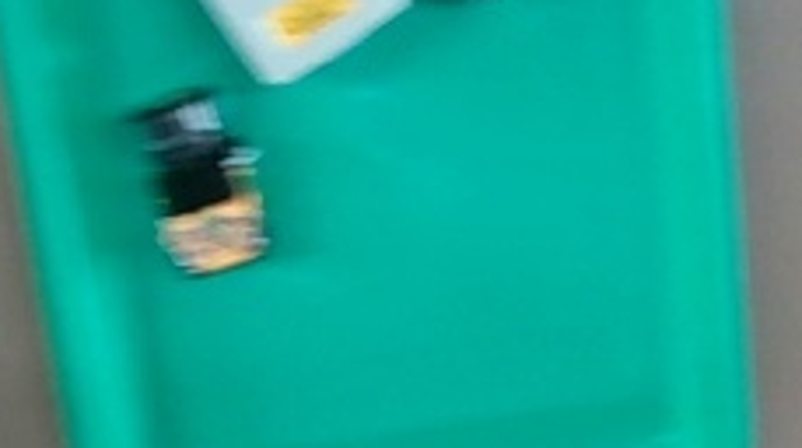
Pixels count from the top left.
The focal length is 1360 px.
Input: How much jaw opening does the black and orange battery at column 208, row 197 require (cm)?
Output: about 3.5 cm
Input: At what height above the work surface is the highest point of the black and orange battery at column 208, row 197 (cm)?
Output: about 2.7 cm
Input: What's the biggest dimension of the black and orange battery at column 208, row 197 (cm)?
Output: about 6.9 cm
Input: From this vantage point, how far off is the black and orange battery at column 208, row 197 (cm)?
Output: about 50.7 cm
